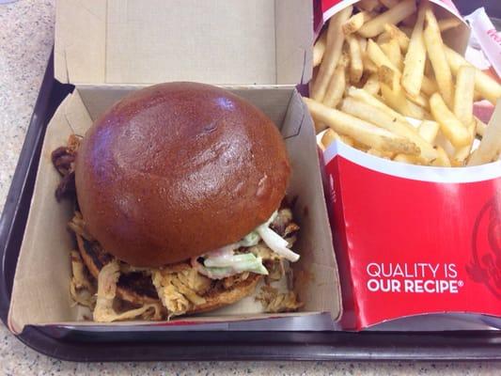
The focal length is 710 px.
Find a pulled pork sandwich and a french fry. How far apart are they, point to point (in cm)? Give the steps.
Pulled pork sandwich: at (177, 205), depth ~ 29.1 cm
French fry: at (361, 130), depth ~ 35.6 cm
Offset across the image ~ 9.3 cm
Depth offset = 35.6 - 29.1 = 6.5 cm
Straight-line distance = sqrt(offset across the image**2 + depth offset**2) = sqrt(9.3**2 + 6.5**2) = 11.3 cm
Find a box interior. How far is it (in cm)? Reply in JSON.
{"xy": [56, 238], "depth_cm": 33.2}
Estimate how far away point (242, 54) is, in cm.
38.2
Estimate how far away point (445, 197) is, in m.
0.320
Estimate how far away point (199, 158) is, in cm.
29.4
